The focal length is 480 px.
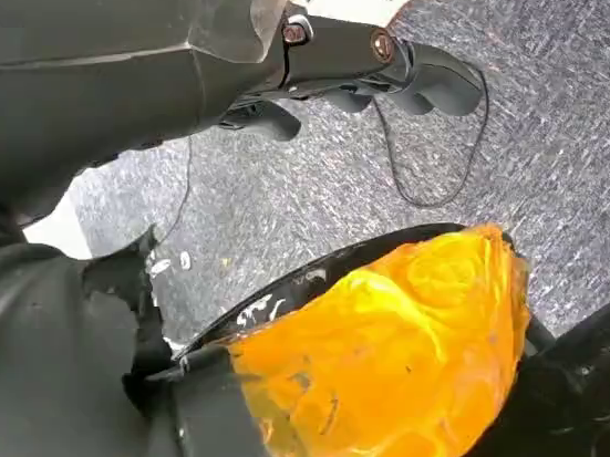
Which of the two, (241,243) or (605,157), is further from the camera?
(241,243)

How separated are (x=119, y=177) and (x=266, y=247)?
706mm

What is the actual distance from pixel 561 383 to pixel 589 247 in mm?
535

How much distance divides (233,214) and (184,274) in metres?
0.250

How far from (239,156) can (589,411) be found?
39.24 inches

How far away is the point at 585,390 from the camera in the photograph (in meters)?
0.071

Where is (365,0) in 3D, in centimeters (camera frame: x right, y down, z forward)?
(10.0, -37.3, 76.3)

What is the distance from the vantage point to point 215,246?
3.599 ft

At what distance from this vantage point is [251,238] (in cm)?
100.4

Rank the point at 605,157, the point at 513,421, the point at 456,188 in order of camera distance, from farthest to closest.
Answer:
1. the point at 456,188
2. the point at 605,157
3. the point at 513,421

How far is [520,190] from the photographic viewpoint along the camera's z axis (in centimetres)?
58.4

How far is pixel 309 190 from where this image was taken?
0.877 m

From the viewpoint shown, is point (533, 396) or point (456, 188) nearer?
point (533, 396)

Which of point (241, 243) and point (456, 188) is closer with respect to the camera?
point (456, 188)

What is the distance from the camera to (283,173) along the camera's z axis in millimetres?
926

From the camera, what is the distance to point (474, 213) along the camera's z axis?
635mm

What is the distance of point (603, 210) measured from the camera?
20.04 inches

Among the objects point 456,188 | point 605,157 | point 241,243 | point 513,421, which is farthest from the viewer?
point 241,243

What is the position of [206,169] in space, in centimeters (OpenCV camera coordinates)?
(-22.4, -13.6, 112.6)

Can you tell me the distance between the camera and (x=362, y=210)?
2.574ft

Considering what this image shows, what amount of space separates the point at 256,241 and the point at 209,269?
7.26 inches

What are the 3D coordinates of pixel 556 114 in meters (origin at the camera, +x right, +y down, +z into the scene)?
(0.308, -0.140, 0.548)

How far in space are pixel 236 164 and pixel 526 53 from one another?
638 mm
